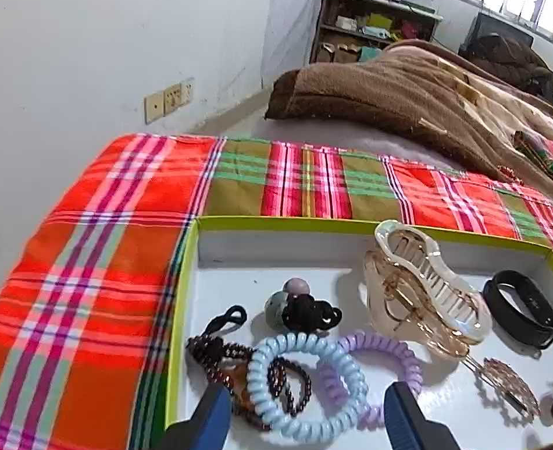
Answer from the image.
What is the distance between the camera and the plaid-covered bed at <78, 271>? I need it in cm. It's roughly 20.2 centimetres from the lens.
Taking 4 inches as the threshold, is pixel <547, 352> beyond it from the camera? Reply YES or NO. YES
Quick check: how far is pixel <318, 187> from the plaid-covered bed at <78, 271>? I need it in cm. It comes to 19.0 centimetres.
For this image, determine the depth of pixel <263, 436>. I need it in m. 0.138 metres or so.
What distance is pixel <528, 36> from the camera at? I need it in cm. It's about 173.6 centimetres away.
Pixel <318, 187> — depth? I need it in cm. About 29.0 centimetres from the camera.
